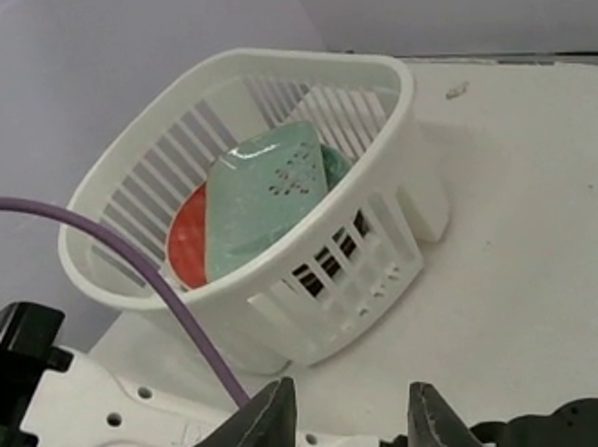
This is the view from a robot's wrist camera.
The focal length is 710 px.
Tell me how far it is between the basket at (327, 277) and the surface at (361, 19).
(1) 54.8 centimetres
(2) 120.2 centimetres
1

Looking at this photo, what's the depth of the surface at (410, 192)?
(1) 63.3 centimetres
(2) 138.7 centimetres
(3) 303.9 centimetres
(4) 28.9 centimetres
1

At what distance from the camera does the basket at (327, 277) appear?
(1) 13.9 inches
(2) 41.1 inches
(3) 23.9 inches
3

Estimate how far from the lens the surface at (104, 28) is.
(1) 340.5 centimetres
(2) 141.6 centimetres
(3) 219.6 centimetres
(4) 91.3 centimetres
4

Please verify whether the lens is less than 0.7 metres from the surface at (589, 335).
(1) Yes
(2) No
1

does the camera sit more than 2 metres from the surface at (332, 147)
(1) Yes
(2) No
2

